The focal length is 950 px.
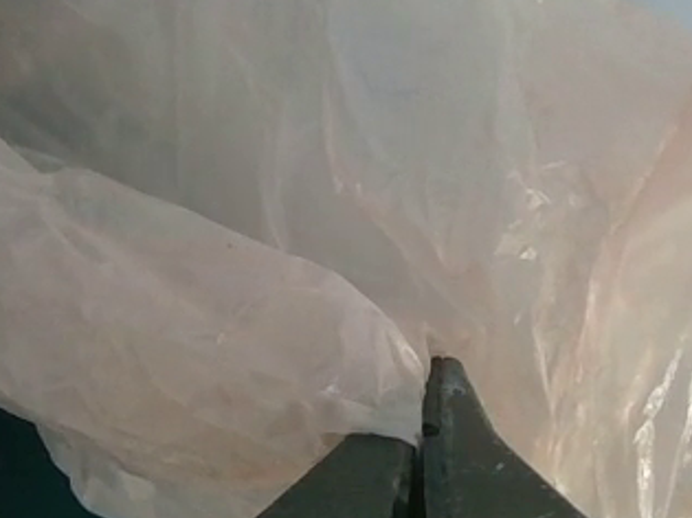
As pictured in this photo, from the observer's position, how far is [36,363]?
0.481ft

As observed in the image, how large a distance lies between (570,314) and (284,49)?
0.07m

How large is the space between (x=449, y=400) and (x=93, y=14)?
11.8 cm

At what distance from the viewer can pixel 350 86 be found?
7.10 inches

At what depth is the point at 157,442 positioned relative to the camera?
14.1 centimetres

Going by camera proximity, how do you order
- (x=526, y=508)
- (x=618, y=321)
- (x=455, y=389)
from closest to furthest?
(x=526, y=508), (x=455, y=389), (x=618, y=321)

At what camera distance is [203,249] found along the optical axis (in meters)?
0.15

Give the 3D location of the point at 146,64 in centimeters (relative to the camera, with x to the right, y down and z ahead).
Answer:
(-3.9, -3.8, 19.0)

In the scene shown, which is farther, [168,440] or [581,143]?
[581,143]

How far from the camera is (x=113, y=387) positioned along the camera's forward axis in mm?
142

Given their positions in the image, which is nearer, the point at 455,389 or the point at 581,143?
the point at 455,389

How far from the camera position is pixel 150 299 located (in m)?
0.14

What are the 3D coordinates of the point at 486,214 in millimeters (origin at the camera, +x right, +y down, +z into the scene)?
(26, -8, 171)

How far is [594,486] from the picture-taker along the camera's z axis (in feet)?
0.52

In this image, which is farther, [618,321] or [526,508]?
[618,321]

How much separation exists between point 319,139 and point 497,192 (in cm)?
3.5

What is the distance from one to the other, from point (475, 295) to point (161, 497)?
0.203ft

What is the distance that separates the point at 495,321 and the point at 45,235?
7.5 cm

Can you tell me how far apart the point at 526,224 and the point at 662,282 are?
0.088 ft

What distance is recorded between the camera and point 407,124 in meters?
0.18

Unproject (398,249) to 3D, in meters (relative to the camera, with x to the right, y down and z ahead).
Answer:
(0.010, -0.002, 0.169)

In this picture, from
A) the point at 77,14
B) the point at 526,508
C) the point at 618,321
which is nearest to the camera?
the point at 526,508

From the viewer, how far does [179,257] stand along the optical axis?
146mm
